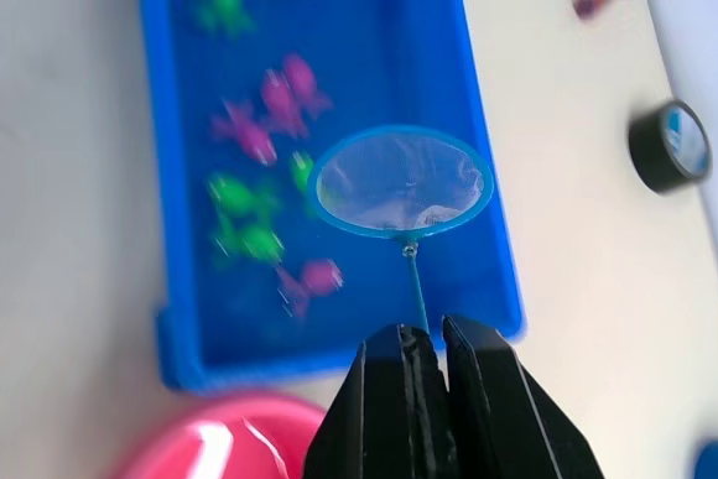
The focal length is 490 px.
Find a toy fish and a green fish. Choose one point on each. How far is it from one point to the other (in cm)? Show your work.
Toy fish: pixel (285, 118), depth ≈ 27.9 cm
Green fish: pixel (227, 21), depth ≈ 27.3 cm
Offset across the image ≈ 6.2 cm
Depth offset = 27.9 − 27.3 = 0.6 cm
Straight-line distance = √(offset across the image² + depth offset²) = √(6.2² + 0.6²) = 6.2 cm
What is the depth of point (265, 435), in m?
0.241
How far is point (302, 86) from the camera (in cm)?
28.7
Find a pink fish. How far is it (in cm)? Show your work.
Pixel: (301, 77)
Edge pixels: (286, 56), (321, 112)
Size in the image = √((321 − 286)² + (112 − 56)²) = 66 px
Actual size ≈ 3.8 cm
Distance from the camera = focal length × actual size ÷ size in the image = 490 × 3.8 ÷ 66 = 28.2 cm
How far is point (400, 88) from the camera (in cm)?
31.8
